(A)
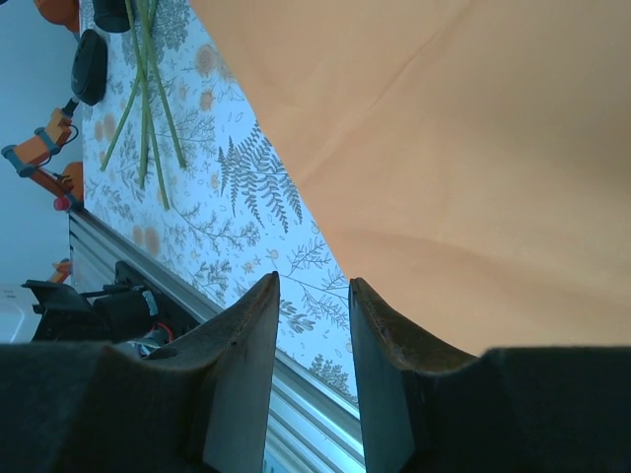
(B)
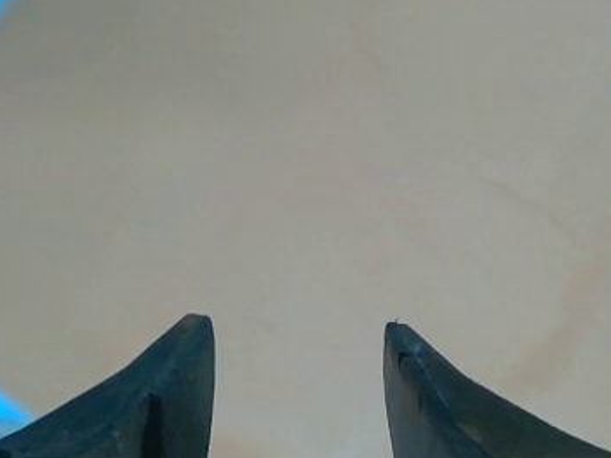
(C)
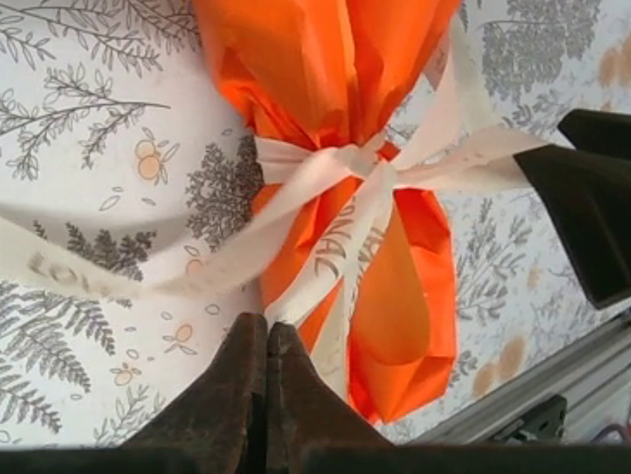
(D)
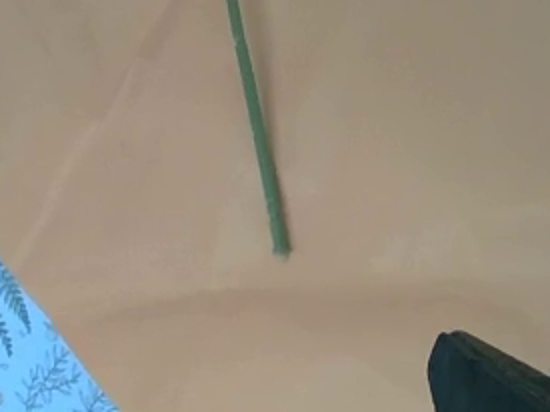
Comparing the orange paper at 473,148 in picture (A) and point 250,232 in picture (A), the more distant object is point 250,232 in picture (A).
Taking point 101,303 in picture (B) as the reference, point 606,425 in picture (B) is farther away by 2.4 inches.
